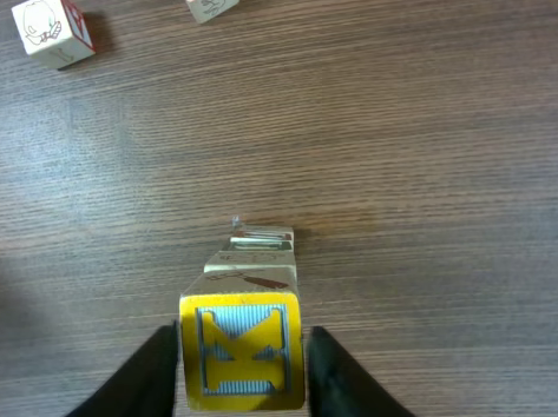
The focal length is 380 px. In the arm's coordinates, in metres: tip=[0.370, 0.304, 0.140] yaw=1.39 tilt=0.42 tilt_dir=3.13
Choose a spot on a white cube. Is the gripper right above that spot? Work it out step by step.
White cube: at (48, 17)
Spot straight below the gripper: (242, 344)
Gap right in the picture ~ -0.125 m
Gap up in the picture ~ 0.142 m
Picture right, in the arm's axes = (cos(yaw), sin(yaw)) = (cos(1.39), sin(1.39)) = (0.180, 0.984)
Picture up, in the arm's axes = (-sin(yaw), cos(yaw)) = (-0.984, 0.180)
Move = gap right * picture right + gap up * picture up = -0.125 * (0.180, 0.984) + 0.142 * (-0.984, 0.180) = (-0.162, -0.097) m
New position = tip + move = (0.370, 0.304) + (-0.162, -0.097) = (0.208, 0.207) m
Distance to move = sqrt((-0.162)**2 + (-0.097)**2) = 0.189 m
Lined up (within 0.02 m)? 0.189 >= 0.02, so no
